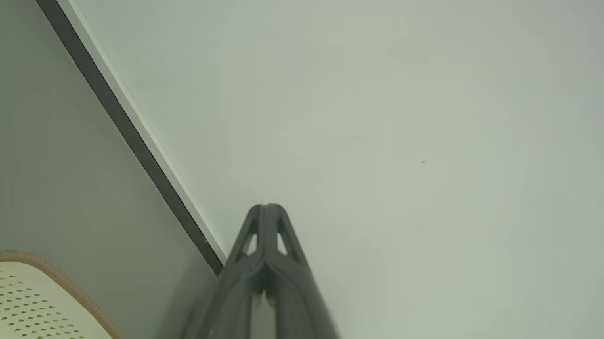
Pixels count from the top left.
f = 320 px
By my estimate, the surface at x=439, y=101 is 62.4 cm from the camera.
Looking at the surface at x=557, y=239 and the surface at x=400, y=81, what sits nearer the lens is the surface at x=400, y=81.
The distance from the camera to the surface at x=580, y=88 is 60.2 cm.
